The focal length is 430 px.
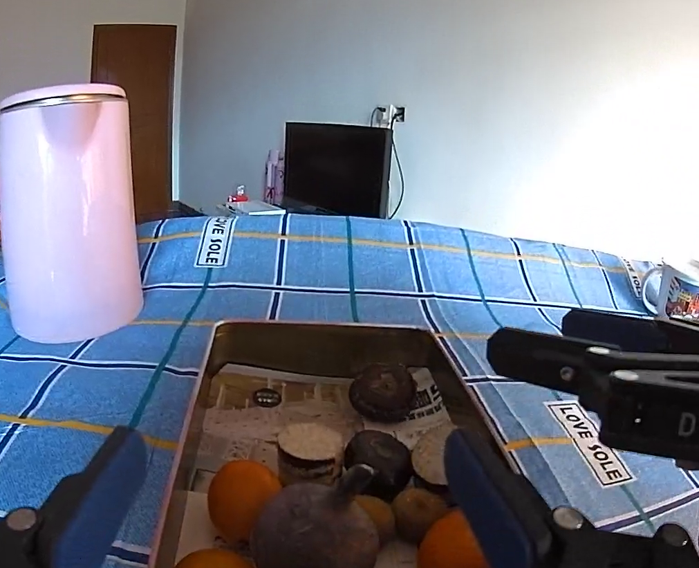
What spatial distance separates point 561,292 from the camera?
1.687 feet

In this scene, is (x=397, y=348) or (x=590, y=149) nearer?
(x=397, y=348)

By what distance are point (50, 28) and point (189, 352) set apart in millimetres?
4339

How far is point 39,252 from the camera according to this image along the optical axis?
272 mm

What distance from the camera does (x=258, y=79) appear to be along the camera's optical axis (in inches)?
105.20

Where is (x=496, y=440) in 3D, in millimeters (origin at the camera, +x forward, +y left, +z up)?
(188, -74, -74)

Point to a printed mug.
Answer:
(679, 287)

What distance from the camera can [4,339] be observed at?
280 mm

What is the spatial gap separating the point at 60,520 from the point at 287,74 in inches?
107.67

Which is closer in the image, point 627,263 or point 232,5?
point 627,263

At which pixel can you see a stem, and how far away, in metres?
(356, 480), 0.134 metres

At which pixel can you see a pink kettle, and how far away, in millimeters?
(67, 214), 276 millimeters

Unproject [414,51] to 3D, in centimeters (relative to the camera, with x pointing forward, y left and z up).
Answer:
(165.5, -31.4, 102.4)

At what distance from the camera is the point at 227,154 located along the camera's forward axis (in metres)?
3.20

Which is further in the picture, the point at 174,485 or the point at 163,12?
the point at 163,12

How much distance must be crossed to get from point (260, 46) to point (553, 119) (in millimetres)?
2163

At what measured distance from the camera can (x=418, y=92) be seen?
5.552 ft

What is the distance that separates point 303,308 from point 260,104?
2.67 metres

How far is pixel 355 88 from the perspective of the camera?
77.91 inches

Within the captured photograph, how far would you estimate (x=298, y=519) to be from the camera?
12.7 centimetres
